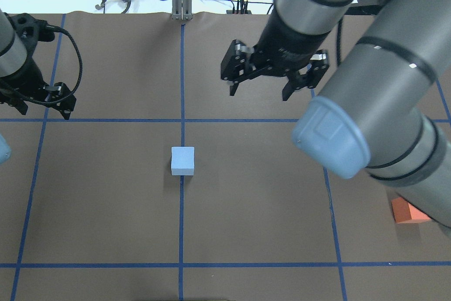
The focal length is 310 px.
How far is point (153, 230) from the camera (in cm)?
78.7
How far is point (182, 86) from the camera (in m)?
0.94
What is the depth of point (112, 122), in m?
0.90
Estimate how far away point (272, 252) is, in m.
0.77
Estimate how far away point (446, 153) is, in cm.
30.2
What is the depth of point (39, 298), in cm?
72.8
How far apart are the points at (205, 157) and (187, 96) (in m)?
0.20
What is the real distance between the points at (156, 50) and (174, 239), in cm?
59.7
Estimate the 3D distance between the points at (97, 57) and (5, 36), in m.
0.57
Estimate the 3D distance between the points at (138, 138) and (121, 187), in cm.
15.0
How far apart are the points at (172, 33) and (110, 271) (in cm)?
75.3
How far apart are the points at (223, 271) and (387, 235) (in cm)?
43.8
